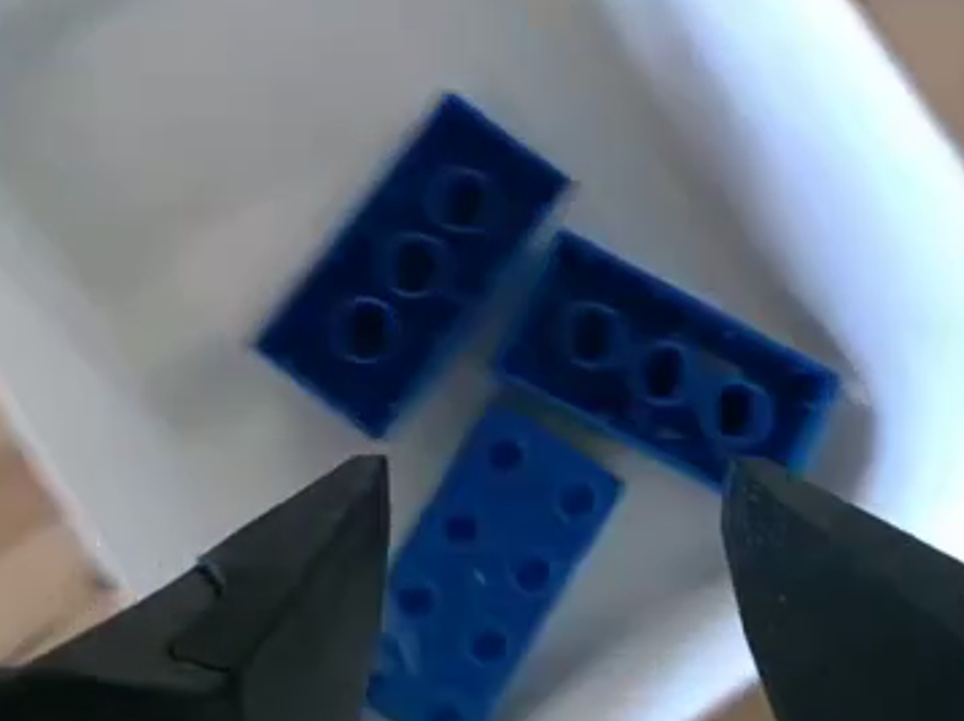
### to get to the blue block at (367, 326), which way does the gripper go and how far on each axis
Answer in millimetres.
34 mm left, 1 mm up, 66 mm forward.

### Quick one: fingertip distance to the blue brick at (626, 351) in millimetres?
Roughly 69 mm.

